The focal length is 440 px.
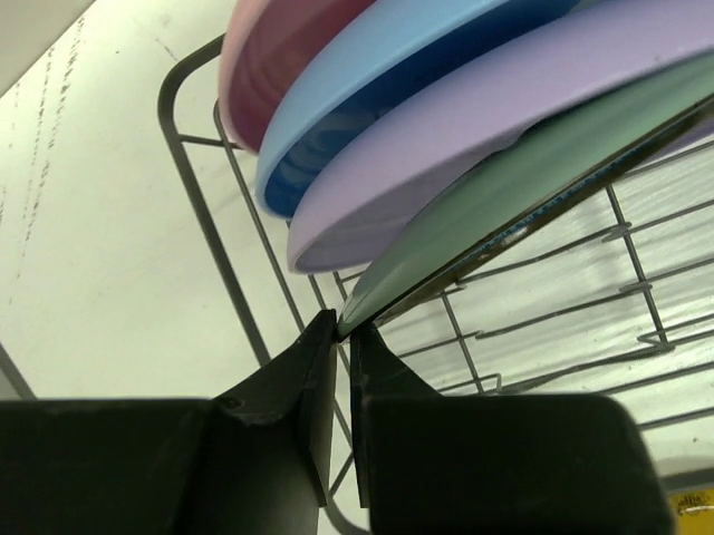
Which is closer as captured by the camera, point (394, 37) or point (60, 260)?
point (394, 37)

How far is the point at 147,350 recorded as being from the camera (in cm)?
36.5

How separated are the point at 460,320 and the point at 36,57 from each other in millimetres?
385

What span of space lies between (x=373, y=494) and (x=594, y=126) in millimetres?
85

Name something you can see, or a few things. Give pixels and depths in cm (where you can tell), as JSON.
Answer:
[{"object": "pink plate", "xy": [279, 56], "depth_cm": 13.5}, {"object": "lavender plate", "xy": [480, 145]}, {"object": "smaller teal patterned plate", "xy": [536, 190], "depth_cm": 9.3}, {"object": "blue plate", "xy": [391, 67]}]

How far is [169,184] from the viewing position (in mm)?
335

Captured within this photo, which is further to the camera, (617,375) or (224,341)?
(224,341)

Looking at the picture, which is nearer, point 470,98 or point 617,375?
point 470,98

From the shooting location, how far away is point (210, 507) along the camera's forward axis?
3.7cm

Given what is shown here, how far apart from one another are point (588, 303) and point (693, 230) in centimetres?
7.3

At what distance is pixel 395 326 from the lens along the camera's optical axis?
314mm

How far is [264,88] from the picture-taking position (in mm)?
146

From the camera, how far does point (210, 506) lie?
0.037 metres

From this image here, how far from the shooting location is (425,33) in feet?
0.314

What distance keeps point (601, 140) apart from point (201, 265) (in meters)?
0.308

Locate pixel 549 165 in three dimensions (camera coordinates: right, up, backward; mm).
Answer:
(40, 23, -91)

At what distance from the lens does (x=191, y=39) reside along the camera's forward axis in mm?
312

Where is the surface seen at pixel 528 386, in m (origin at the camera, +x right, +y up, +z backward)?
(0.116, -0.077, -0.299)
